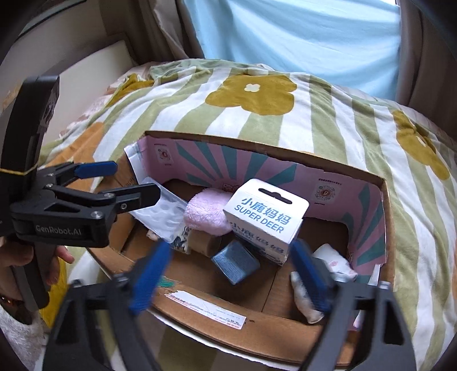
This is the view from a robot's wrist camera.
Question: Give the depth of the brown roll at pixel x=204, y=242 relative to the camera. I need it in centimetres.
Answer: 19.3 centimetres, roughly.

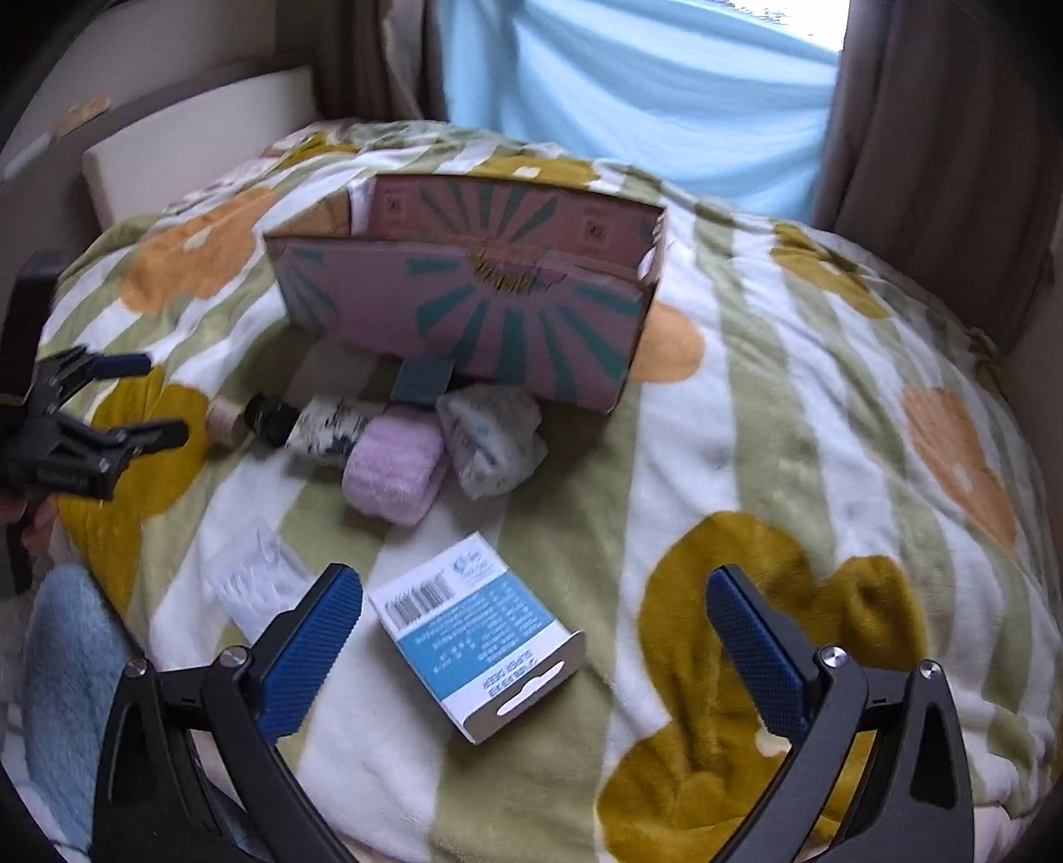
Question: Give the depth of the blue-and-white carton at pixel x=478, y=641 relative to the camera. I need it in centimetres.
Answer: 16.5 centimetres, roughly.

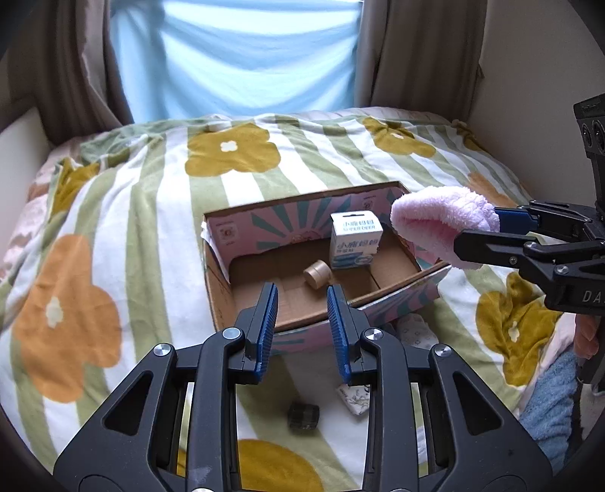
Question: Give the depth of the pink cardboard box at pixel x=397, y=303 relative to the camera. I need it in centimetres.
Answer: 27.0 centimetres, roughly.

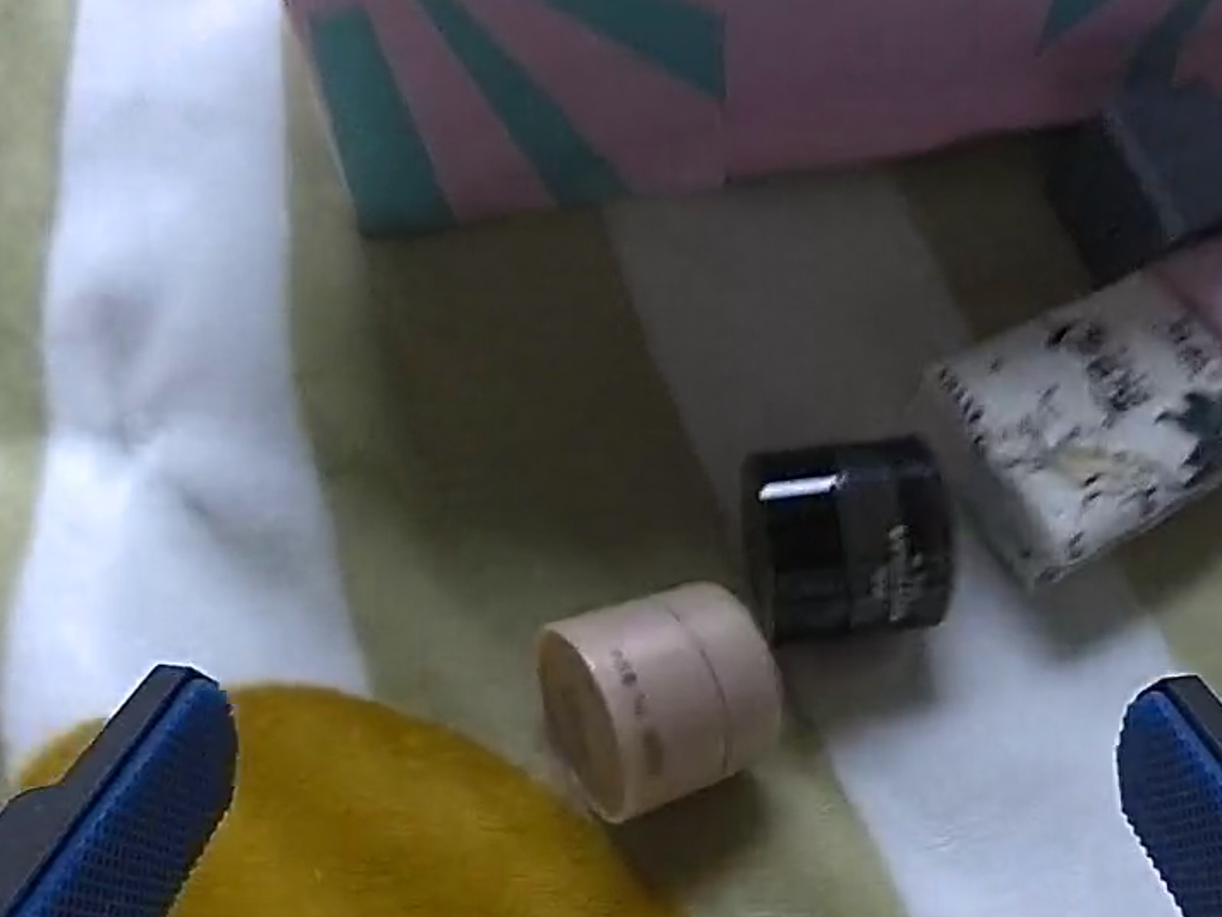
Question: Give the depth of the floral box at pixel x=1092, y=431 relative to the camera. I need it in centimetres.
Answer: 18.7 centimetres, roughly.

